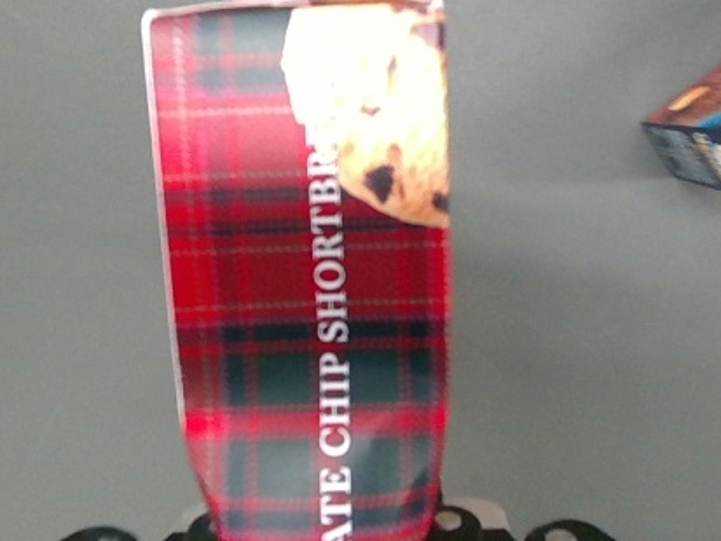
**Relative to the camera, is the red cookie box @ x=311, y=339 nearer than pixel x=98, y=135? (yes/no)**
Yes.

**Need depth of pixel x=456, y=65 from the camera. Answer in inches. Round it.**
About 16 in.

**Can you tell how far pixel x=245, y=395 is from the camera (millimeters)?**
About 90 mm.

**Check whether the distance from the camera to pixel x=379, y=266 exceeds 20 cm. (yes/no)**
No.

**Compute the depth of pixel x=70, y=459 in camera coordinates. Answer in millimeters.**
About 480 mm.

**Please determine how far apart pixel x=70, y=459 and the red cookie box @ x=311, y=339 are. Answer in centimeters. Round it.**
About 45 cm.

